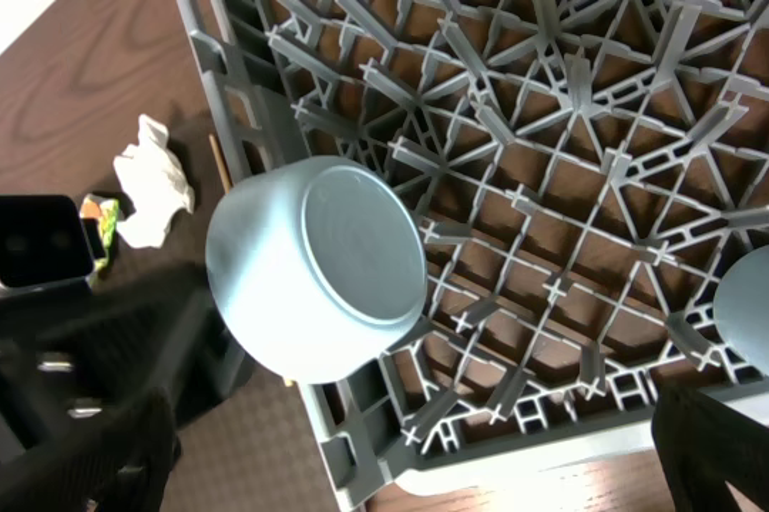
**Question:** What's the straight-line gap from fingertip to the white bowl @ [314, 251]?
a: 113 mm
b: 31 mm
c: 60 mm
**Answer:** a: 113 mm

